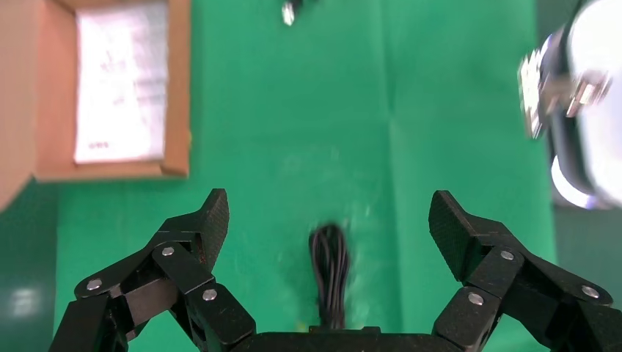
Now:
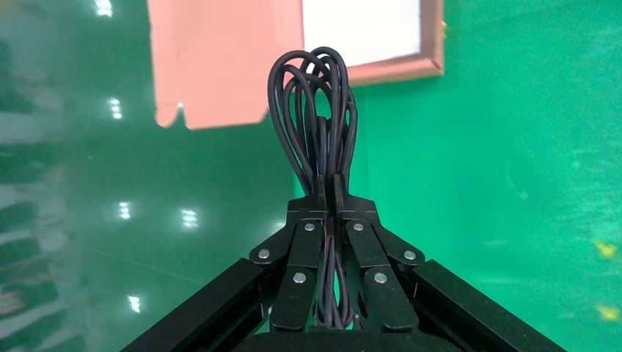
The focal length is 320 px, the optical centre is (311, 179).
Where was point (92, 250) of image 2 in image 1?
out of view
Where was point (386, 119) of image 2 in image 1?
[145, 213]
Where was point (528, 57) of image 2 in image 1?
[248, 170]
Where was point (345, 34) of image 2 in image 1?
[110, 134]
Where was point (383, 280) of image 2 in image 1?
on the gripper
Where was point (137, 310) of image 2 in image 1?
out of view
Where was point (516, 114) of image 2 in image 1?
[243, 215]
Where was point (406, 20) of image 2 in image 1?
[159, 129]
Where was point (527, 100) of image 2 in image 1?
[249, 204]
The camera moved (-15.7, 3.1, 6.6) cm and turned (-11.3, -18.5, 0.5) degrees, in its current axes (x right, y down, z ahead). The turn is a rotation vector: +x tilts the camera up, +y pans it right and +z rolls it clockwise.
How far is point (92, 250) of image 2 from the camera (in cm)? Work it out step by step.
Same point in image 1: out of view, so can't triangulate
Estimated depth ≈ 66.5 cm
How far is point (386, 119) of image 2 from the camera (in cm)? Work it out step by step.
Same point in image 1: (145, 213)
Lens distortion: small
With the camera's turn undone = (145, 213) rotated by (11.3, 18.5, -0.5) degrees = (261, 150)
Disparity in x = 261 − 386 = -125 px
Pixels from centre = 261 − 311 = -50 px
Depth = (focal length × move right − pixels from centre × move ahead) / disparity = (320 × (-15.7) − (-50) × 6.6) / (-125) = (-5024 − (-330)) / (-125) = -4694 / (-125) = 37.6 cm
